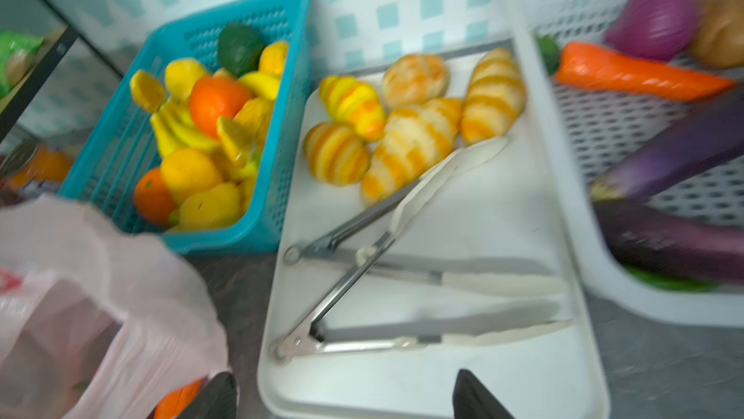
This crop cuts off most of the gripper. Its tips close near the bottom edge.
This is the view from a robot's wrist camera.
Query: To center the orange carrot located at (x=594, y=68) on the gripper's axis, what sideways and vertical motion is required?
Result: right by 247 mm, up by 75 mm
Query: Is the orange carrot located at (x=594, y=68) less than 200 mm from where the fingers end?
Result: no
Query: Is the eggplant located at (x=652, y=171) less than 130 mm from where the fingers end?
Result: no
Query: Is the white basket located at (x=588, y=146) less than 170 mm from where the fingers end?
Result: no
